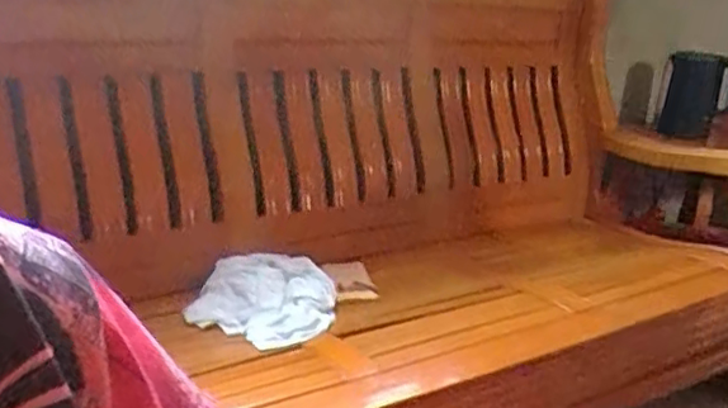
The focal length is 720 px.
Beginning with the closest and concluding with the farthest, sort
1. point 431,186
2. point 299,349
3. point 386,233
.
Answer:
point 299,349 → point 386,233 → point 431,186

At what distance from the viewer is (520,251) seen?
144.5 cm

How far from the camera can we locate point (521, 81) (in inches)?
56.92

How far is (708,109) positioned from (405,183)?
1.103 m

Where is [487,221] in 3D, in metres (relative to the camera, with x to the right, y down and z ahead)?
(0.259, 0.036, 1.508)

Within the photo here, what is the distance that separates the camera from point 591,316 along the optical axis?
1189mm

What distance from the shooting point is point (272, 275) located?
121.0cm

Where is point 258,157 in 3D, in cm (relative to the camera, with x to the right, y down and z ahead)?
(-20.4, -8.9, 138.7)

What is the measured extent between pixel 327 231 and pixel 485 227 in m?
0.341

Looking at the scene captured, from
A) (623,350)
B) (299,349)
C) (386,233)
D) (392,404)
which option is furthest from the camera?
(386,233)

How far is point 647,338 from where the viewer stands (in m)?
1.237

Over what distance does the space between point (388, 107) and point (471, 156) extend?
21.7 centimetres

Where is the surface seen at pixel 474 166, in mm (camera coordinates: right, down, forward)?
(238, -80, 1548)

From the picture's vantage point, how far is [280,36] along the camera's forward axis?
50.99 inches

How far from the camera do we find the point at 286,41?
4.283 feet

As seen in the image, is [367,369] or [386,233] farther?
[386,233]

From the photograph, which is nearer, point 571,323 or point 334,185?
point 571,323

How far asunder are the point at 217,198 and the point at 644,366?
2.696 feet

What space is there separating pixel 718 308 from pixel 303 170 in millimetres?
832

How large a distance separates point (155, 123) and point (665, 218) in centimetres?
142.5

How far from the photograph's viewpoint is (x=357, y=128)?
1.458 meters

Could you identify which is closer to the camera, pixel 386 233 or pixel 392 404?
pixel 392 404

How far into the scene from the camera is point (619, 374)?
120.1 centimetres
